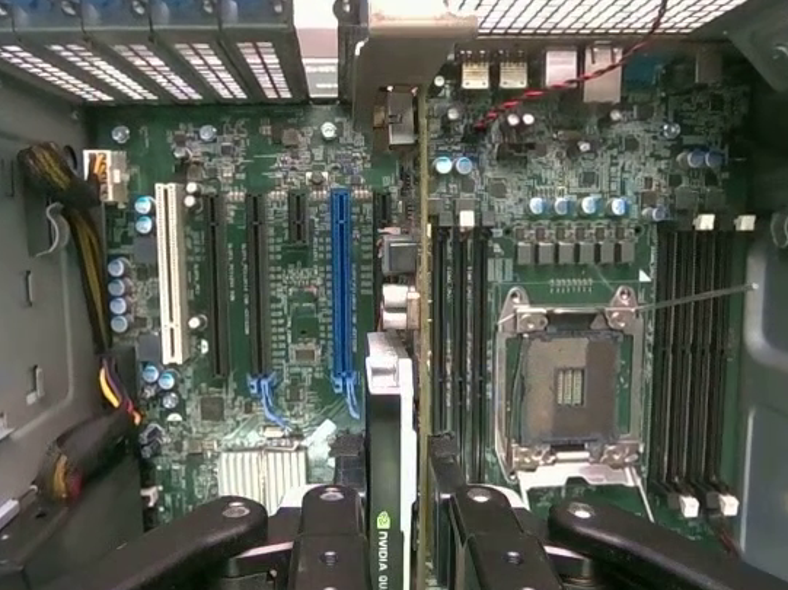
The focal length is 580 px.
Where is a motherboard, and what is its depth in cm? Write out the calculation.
Pixel: (268, 227)
Endpoints: (112, 312), (739, 297)
Size in pixels = sqrt((739 - 112)**2 + (312 - 297)**2) = 627 px
Actual size ~ 31.8 cm
Distance = focal length * actual size / size in pixels = 580 * 31.8 / 627 = 29.4 cm
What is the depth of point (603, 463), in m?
0.296
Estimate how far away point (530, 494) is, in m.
0.298
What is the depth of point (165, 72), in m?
0.219
